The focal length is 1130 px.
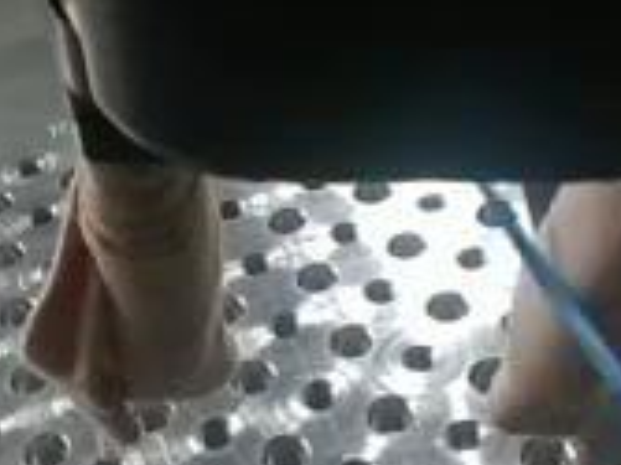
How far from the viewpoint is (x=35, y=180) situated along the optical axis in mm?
269

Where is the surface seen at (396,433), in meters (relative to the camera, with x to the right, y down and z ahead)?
(0.015, 0.035, 0.195)

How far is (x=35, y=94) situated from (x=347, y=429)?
0.145 meters

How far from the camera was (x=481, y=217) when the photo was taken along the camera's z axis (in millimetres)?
235

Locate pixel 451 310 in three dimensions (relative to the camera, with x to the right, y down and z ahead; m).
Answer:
(0.027, 0.015, 0.216)

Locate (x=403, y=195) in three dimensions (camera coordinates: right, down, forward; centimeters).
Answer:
(2.0, -0.8, 24.3)

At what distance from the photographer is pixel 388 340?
0.695ft

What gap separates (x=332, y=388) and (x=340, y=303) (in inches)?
0.87

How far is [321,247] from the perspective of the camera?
0.772 feet

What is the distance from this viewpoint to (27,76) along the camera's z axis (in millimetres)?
305

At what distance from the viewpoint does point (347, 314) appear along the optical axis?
0.720ft

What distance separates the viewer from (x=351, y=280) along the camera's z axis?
0.226m

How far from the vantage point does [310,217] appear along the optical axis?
9.58 inches

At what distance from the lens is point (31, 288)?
0.239m

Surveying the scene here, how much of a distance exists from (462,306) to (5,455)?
0.294 feet
